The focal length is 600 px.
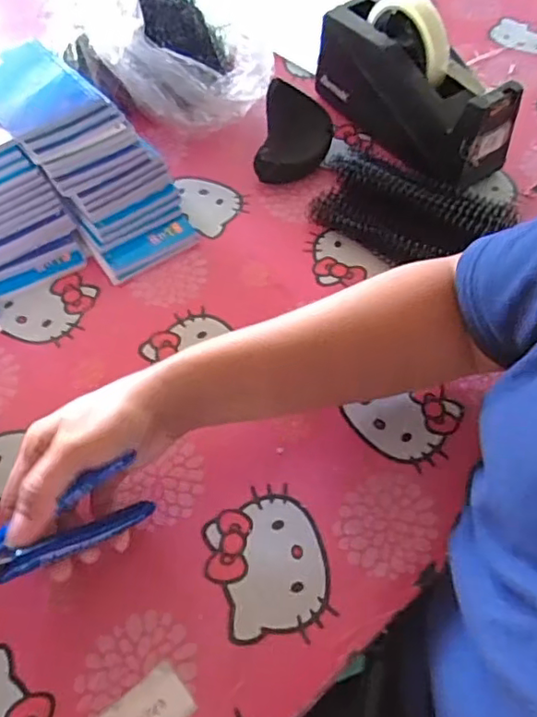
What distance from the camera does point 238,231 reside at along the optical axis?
52.7 centimetres

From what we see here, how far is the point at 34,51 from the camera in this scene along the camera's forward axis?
50.3cm

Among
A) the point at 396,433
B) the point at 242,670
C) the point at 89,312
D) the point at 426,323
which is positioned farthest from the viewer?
the point at 89,312

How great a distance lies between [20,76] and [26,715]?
0.481 m

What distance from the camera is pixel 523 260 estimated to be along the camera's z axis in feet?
1.074

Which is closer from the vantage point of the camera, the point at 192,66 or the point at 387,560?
the point at 387,560

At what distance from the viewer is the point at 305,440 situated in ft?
1.385

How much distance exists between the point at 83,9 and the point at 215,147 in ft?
0.594

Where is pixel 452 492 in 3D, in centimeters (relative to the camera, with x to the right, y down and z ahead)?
(12.3, 8.8, 41.0)

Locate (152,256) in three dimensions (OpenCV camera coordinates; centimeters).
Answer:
(-9.9, -8.7, 50.0)

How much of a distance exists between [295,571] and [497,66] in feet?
1.950

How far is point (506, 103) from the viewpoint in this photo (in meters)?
0.492

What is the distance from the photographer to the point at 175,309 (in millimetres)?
480

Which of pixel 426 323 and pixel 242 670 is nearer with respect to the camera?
pixel 242 670

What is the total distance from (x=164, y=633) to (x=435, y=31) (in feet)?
1.674

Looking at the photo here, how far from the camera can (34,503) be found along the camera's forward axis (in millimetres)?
314

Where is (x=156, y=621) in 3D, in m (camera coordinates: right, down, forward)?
(-0.067, 0.155, 0.364)

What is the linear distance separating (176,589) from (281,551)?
0.226ft

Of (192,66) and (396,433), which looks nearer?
(396,433)

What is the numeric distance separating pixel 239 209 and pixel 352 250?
4.42 inches

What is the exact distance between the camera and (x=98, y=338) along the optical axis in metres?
0.465

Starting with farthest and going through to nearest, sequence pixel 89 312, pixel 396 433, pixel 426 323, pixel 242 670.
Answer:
pixel 89 312 > pixel 396 433 > pixel 426 323 > pixel 242 670

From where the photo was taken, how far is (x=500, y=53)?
675mm
